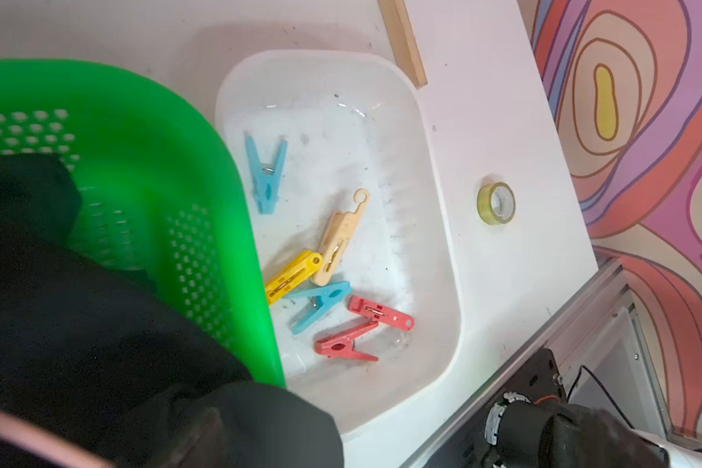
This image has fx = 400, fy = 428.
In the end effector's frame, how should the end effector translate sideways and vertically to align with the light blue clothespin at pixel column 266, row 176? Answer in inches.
4.0 in to the left and 1.4 in down.
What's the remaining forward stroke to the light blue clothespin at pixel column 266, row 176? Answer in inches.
8.9 in.
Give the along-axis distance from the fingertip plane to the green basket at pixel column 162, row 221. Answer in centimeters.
16.6 cm.
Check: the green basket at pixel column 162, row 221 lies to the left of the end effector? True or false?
True.
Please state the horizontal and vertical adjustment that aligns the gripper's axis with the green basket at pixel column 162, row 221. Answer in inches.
6.0 in to the left and 1.5 in down.
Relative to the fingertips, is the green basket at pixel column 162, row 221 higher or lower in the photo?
Higher.
